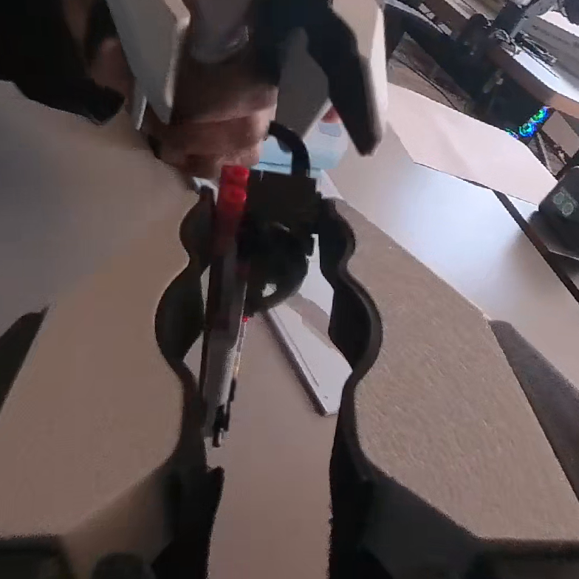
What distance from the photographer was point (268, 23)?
0.719ft

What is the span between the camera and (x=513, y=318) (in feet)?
1.441

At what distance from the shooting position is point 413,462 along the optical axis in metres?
0.074

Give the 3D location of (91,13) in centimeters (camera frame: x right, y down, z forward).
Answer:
(-8.0, -11.2, 23.1)

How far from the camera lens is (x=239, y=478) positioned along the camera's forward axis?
236 mm

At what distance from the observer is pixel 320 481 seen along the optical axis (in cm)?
25.3

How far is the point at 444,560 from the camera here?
67mm

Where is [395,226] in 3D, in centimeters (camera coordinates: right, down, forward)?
(8.1, -5.1, 45.4)

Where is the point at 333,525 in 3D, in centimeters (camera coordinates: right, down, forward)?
(1.7, 8.9, 23.6)

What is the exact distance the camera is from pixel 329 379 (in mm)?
297

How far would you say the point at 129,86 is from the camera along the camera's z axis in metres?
0.230

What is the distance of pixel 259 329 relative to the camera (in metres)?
0.300
